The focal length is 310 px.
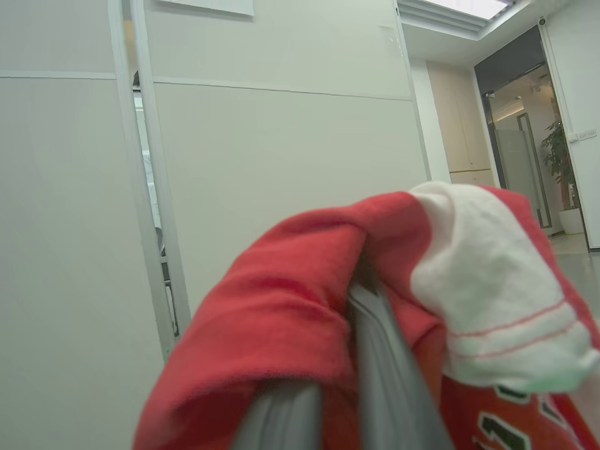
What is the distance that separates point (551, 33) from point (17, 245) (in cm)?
433.2

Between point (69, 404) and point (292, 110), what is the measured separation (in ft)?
3.28

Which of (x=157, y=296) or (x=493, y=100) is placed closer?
(x=157, y=296)

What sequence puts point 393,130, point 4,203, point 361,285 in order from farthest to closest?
point 393,130
point 4,203
point 361,285

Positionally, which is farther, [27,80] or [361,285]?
[27,80]

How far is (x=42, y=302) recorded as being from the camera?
74.5cm

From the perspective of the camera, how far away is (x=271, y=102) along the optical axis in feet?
3.33

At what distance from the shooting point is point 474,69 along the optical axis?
357.0 cm

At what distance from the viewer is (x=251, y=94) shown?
995mm

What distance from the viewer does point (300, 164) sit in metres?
1.03

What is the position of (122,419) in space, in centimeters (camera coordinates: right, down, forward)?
(-43.3, 47.4, 77.0)

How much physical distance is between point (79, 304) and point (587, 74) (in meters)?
4.07

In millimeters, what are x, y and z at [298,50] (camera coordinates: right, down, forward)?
(-5, -615, 1078)

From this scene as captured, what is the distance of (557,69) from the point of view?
280.3 centimetres

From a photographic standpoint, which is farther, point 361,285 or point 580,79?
point 580,79

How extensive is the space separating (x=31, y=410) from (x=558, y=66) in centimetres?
434.9

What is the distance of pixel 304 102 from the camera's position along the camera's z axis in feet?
3.48

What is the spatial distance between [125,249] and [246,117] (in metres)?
0.51

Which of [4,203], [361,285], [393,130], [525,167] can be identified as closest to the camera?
[361,285]

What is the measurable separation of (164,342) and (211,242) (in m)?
0.28

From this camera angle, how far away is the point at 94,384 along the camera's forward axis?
0.76 metres

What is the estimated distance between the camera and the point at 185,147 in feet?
2.96

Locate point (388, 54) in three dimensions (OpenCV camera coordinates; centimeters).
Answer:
(36.6, -71.0, 123.1)
